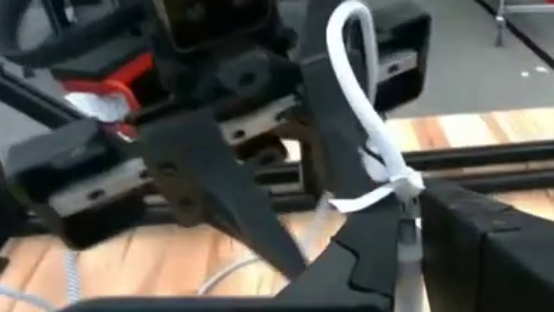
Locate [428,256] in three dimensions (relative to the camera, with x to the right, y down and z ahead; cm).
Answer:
(2.6, 1.8, 7.9)

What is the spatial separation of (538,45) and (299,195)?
99.15 inches

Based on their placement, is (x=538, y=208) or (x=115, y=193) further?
(x=538, y=208)

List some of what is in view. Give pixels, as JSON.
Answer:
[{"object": "white USB cable", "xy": [348, 78]}]

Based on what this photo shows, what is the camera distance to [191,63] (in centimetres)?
19.6

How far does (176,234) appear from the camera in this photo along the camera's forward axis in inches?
21.63

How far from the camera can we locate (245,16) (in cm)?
18.9

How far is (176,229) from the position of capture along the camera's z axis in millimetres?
554

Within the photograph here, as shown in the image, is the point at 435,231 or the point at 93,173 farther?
the point at 93,173

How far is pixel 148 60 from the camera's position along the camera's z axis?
19.7cm

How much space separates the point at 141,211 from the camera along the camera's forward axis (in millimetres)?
228

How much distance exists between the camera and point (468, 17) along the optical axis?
2.92m

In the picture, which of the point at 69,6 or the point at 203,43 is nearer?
the point at 203,43

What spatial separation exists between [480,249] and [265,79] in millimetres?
149

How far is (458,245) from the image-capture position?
72 millimetres

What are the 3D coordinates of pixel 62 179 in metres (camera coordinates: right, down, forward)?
(-0.079, 0.008, 0.189)

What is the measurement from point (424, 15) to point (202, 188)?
0.12m

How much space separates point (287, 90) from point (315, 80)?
2.2cm
